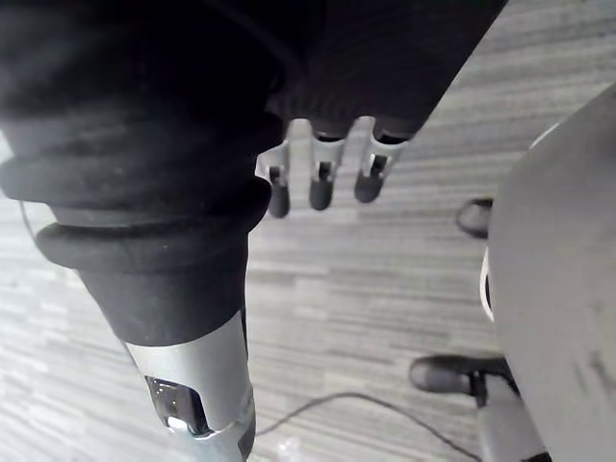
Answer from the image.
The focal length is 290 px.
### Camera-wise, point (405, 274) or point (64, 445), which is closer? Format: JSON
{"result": "point (405, 274)"}

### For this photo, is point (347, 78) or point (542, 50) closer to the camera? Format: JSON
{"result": "point (347, 78)"}

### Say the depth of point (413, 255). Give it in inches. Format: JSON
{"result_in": 22.9}

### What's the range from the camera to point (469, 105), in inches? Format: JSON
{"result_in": 21.3}

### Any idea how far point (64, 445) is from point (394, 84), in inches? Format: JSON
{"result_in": 60.5}

